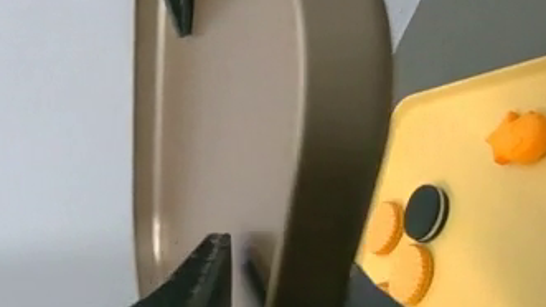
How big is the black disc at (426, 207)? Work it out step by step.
True span ≈ 4.7 cm
Opposite edges: (426, 185), (426, 241)
Span in pixels = 241 - 185 = 56 px
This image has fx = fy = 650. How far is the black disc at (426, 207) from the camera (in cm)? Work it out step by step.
Distance = focal length × true span / span in pixels = 650 × 4.7 / 56 = 54.6 cm
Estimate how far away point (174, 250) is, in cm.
26.5
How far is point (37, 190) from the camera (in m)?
0.709
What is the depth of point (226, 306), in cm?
13.1
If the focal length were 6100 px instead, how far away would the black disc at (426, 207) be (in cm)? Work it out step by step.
Distance = focal length × true span / span in pixels = 6100 × 4.7 / 56 = 512.0 cm
